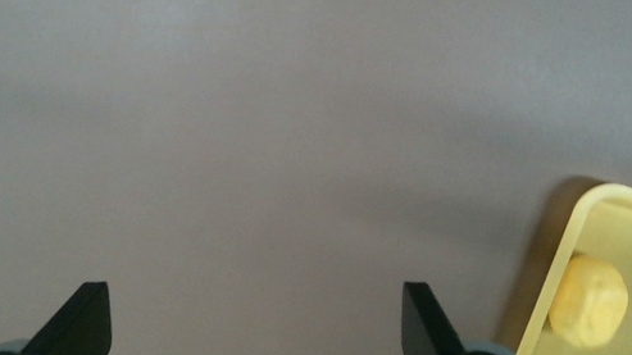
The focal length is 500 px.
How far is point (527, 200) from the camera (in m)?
0.502
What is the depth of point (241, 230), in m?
0.525
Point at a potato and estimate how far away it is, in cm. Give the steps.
Position in the image: (586, 299)
Edges: (573, 345), (607, 261)
Span in pixels = sqrt((607 - 573)^2 + (345 - 261)^2) = 91 px
Actual span ≈ 9.0 cm
Distance from the camera = focal length * actual span / span in pixels = 500 * 9.0 / 91 = 49.5 cm
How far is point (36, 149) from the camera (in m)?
0.527
